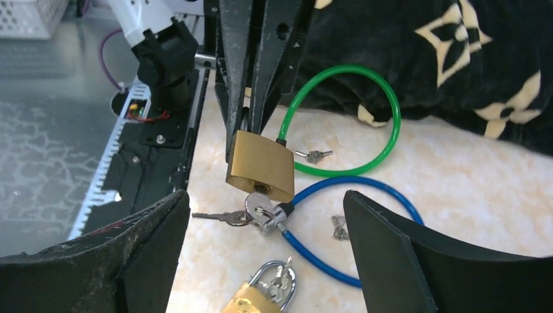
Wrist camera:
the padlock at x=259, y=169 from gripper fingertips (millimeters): 17
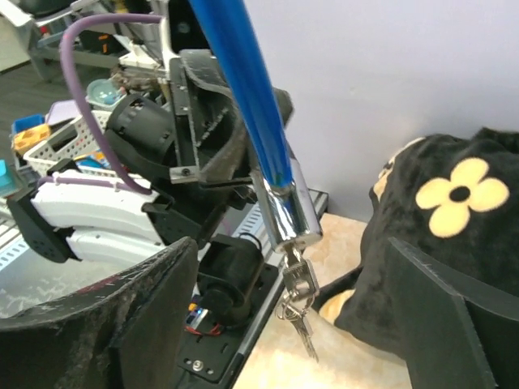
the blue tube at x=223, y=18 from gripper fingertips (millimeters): 92
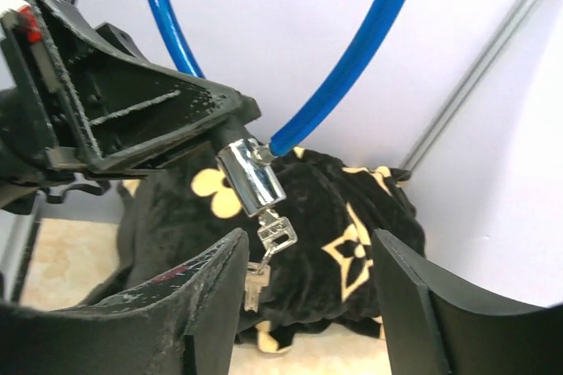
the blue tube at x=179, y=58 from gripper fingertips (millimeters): 130
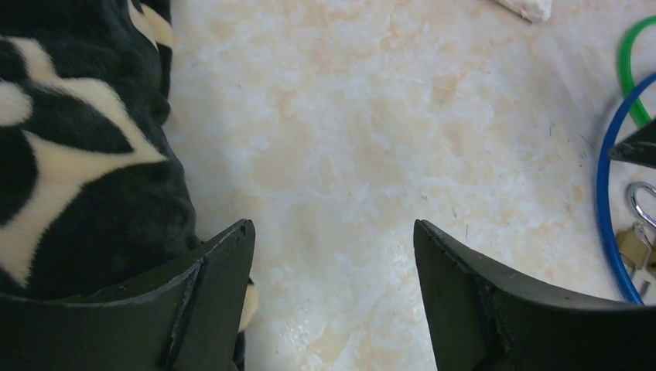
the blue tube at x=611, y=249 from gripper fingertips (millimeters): 407
